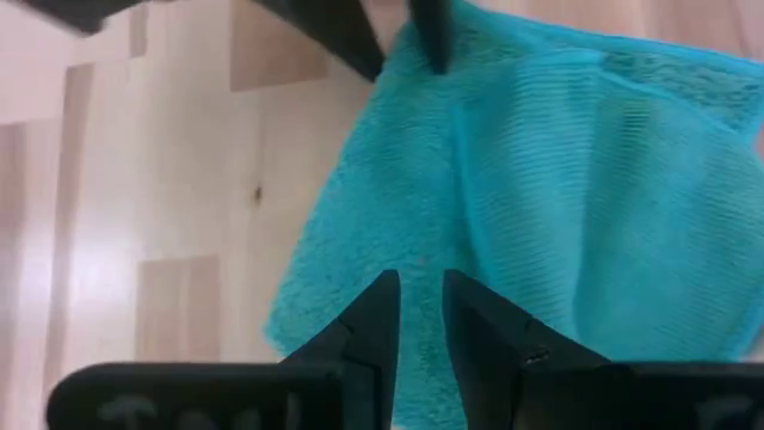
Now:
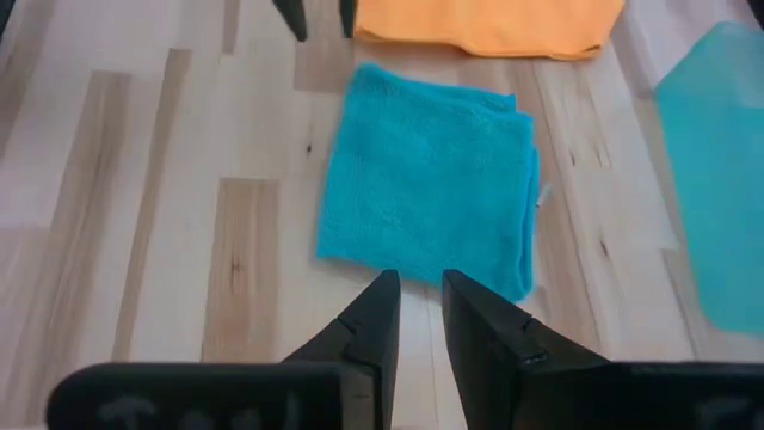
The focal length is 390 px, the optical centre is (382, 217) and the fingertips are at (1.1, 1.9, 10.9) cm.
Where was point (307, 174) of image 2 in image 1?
[257, 237]
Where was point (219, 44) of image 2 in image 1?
[126, 47]
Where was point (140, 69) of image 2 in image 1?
[34, 116]
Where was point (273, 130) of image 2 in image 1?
[208, 170]
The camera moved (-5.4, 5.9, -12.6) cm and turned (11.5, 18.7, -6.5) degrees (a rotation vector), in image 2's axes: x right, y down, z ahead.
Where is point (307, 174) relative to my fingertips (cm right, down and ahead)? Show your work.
Match in image 1: (257, 237)
Lens distortion: small
Without the rotation = (257, 237) rotated by (-11.5, -18.7, 6.5) degrees = (80, 303)
Parallax in x = 80 - 307 = -227 px
Pixels from centre = 80 - 382 = -302 px
Depth = (focal length * move right - pixels from centre * move ahead) / parallax = (390 * (-5.4) - (-302) * (-12.6)) / (-227) = (-2106 - 3805.2) / (-227) = -5911.2 / (-227) = 26.0 cm
Right of the camera = (x - centre x) * depth / focal length = (307 - 382) * 26.0 / 390 = -5.0 cm
Down from the camera = (y - centre y) * depth / focal length = (174 - 217) * 26.0 / 390 = -2.9 cm
Offset = (right, down, depth) - fingertips = (-5.0, -2.9, 26.0) - (1.1, 1.9, 10.9) = (-6.1, -4.8, 15.1) cm
Between the fingers? no
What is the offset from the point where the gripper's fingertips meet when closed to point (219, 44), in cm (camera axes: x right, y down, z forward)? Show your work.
Match in image 1: (126, 47)
Lens distortion: small
Without the rotation = (126, 47) rotated by (-11.5, -18.7, 6.5) degrees = (-52, 55)
Parallax in x = -52 - 219 = -271 px
Pixels from centre = -52 - 382 = -434 px
Depth = (focal length * move right - pixels from centre * move ahead) / parallax = (390 * (-5.4) - (-434) * (-12.6)) / (-271) = (-2106 - 5468.4) / (-271) = -7574.4 / (-271) = 27.9 cm
Right of the camera ≈ -11.9 cm
Down from the camera ≈ -12.5 cm
Offset = (right, down, depth) - fingertips = (-11.9, -12.5, 27.9) - (1.1, 1.9, 10.9) = (-13.0, -14.4, 17.0) cm
Between the fingers? no
